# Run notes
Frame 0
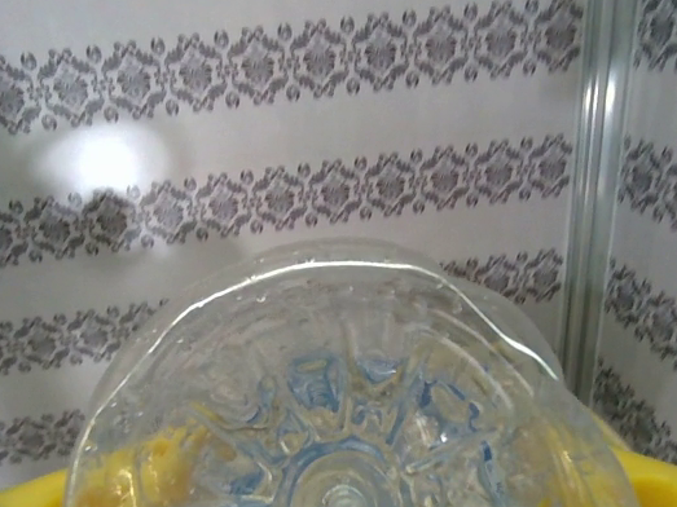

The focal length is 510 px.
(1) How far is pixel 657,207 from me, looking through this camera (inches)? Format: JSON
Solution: {"answer_in": 18.4}
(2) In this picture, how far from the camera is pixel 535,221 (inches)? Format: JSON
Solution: {"answer_in": 22.7}
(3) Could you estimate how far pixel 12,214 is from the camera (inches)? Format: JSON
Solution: {"answer_in": 21.0}
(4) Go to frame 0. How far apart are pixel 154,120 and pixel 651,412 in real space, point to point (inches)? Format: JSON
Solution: {"answer_in": 23.3}
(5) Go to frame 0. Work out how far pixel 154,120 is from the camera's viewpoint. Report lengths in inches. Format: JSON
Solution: {"answer_in": 20.0}
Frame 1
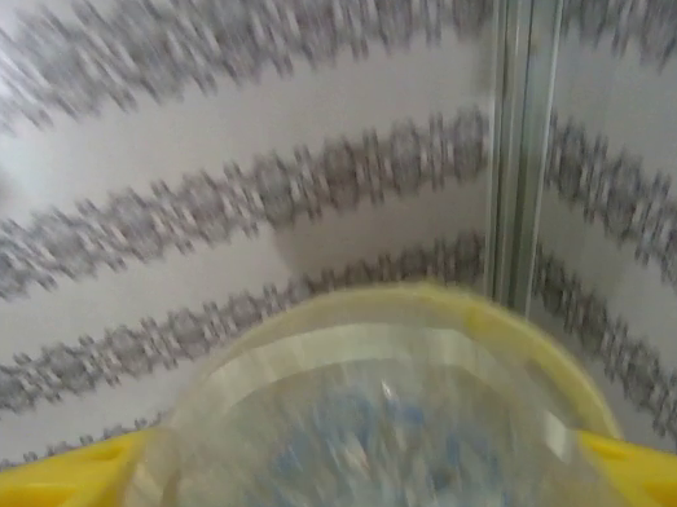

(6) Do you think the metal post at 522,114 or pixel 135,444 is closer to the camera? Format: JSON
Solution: {"answer": "pixel 135,444"}
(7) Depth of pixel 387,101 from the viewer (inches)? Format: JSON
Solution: {"answer_in": 16.6}
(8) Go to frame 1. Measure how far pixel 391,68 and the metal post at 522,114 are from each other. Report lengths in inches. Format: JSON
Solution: {"answer_in": 4.7}
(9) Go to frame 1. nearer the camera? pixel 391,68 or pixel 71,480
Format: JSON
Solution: {"answer": "pixel 71,480"}
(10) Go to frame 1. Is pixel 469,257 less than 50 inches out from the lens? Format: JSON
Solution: {"answer": true}
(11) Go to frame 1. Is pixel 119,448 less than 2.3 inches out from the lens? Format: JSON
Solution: {"answer": false}
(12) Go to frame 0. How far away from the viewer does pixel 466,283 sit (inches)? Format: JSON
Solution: {"answer_in": 23.7}
